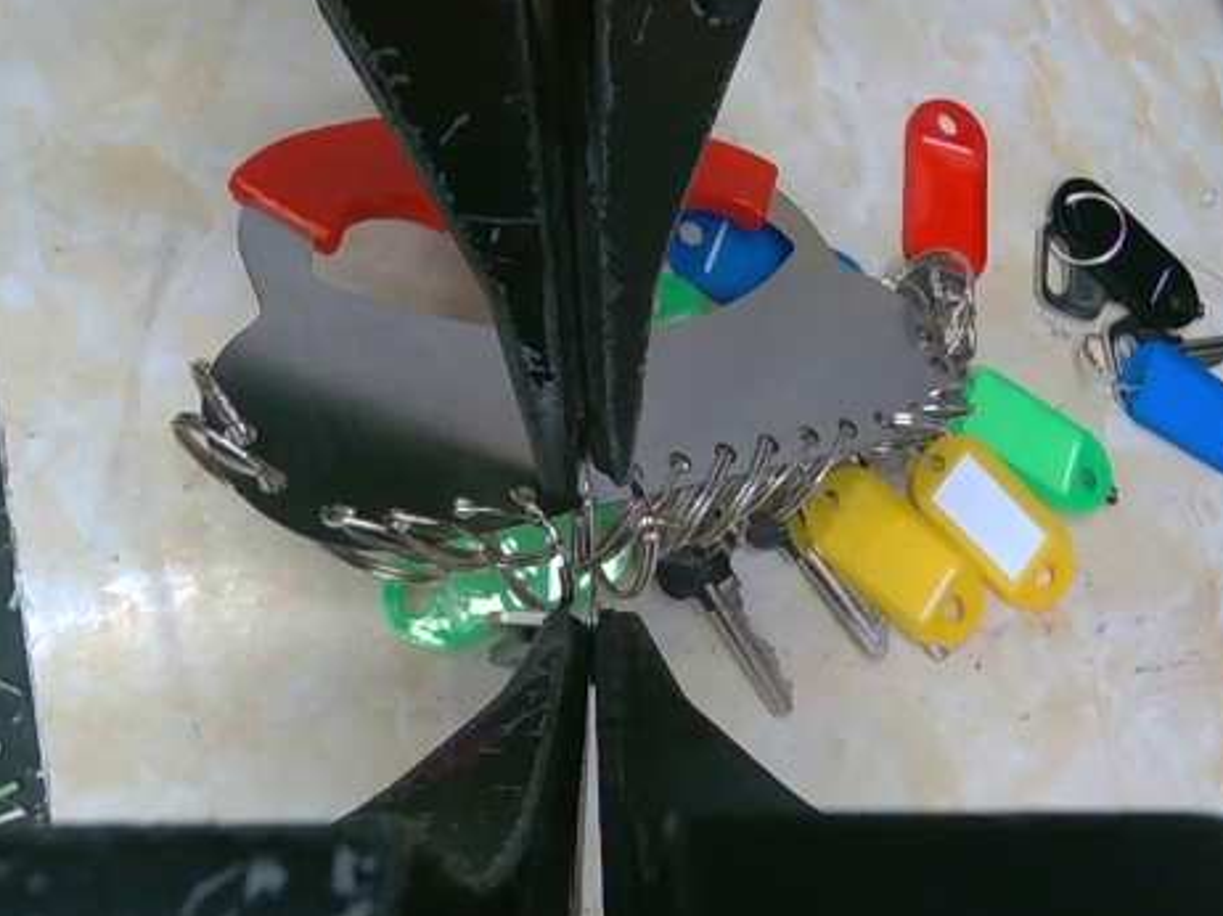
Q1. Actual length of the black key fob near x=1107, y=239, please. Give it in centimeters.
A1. Roughly 4.9 centimetres

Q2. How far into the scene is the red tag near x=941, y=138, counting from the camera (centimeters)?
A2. Roughly 24.8 centimetres

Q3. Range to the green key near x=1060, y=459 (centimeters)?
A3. Roughly 24.1 centimetres

